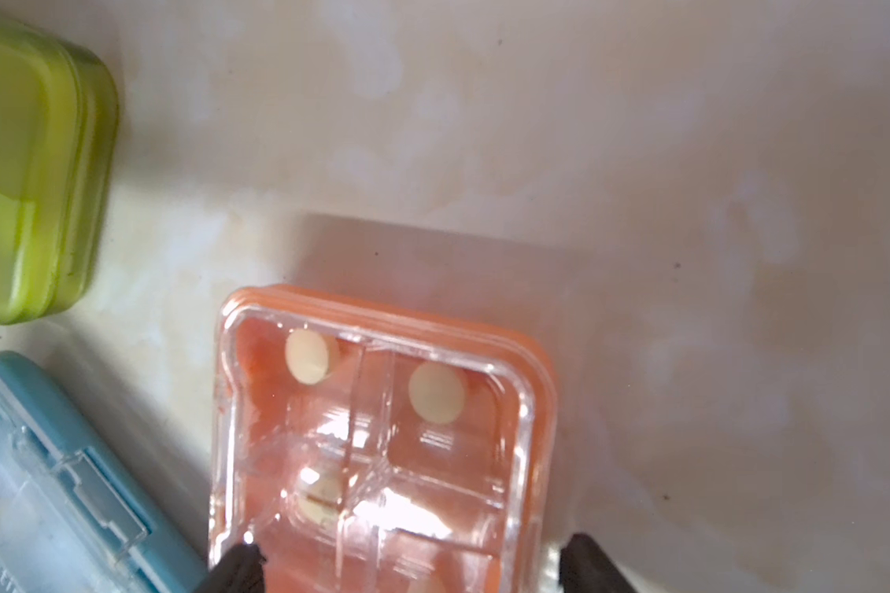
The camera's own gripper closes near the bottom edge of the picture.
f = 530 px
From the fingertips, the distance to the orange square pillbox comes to 19 mm.
